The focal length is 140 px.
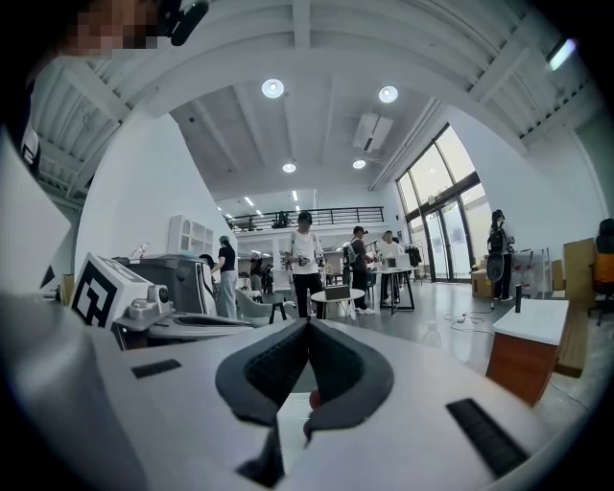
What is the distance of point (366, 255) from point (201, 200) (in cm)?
340.9

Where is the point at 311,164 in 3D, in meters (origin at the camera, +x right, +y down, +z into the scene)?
(0.072, -3.240, 5.274)

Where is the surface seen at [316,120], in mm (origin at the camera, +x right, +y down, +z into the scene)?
(190, -3632, 3387)

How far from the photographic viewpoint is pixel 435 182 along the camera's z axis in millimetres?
3220

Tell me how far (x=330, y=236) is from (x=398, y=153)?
376.6 centimetres

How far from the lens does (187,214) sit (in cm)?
213.2

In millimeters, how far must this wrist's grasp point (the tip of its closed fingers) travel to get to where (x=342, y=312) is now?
2744

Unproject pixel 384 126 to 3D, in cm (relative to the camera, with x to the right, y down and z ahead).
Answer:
(217.2, -349.8, 320.3)

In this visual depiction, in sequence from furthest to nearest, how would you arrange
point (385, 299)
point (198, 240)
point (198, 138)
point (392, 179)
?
point (392, 179)
point (198, 138)
point (385, 299)
point (198, 240)

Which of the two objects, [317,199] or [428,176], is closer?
[428,176]

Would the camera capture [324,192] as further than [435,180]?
Yes

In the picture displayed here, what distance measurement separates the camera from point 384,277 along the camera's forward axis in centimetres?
255.0

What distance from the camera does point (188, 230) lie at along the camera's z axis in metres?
1.983

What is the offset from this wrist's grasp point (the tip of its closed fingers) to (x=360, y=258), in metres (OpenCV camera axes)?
(0.854, 0.153, 2.226)

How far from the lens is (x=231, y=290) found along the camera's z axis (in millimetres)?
2199

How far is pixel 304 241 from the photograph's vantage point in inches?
69.73

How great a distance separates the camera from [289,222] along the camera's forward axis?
5.783m

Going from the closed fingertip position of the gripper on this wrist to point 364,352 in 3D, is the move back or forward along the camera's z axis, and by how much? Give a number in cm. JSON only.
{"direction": "back", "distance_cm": 5.1}

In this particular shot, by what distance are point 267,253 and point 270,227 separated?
1.069 meters

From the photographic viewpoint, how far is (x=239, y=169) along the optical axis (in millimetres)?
4874

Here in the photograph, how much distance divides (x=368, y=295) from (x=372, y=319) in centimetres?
97.9

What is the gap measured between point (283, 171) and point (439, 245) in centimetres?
598.7

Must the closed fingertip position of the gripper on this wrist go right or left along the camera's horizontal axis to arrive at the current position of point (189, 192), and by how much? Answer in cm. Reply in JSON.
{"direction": "left", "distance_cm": 226.9}

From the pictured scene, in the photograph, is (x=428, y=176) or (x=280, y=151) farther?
(x=280, y=151)

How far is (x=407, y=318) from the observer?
1779mm

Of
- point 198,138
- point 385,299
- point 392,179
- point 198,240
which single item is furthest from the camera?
point 392,179

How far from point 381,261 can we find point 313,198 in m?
4.180
